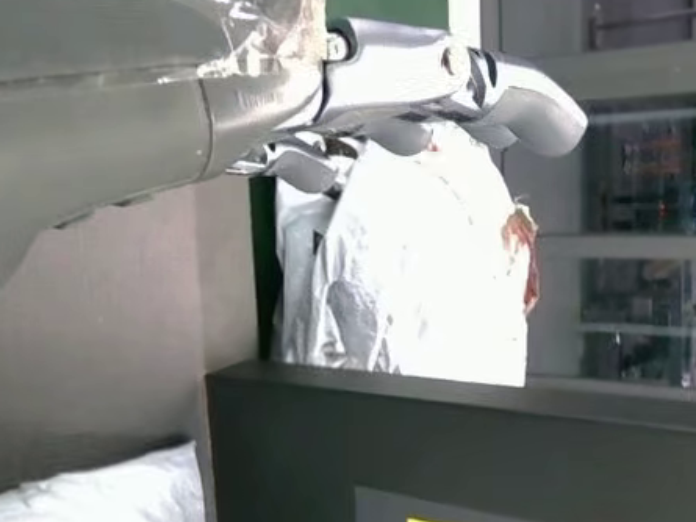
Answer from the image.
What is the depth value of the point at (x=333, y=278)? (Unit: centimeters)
Roughly 38.5 cm.
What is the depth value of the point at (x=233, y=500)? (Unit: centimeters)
Roughly 33.6 cm.
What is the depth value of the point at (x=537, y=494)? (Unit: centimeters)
Roughly 24.7 cm.
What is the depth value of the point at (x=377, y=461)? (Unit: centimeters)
Roughly 28.7 cm.
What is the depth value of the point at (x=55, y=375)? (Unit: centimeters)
Roughly 26.8 cm.
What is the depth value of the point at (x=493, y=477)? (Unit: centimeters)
Roughly 25.6 cm.
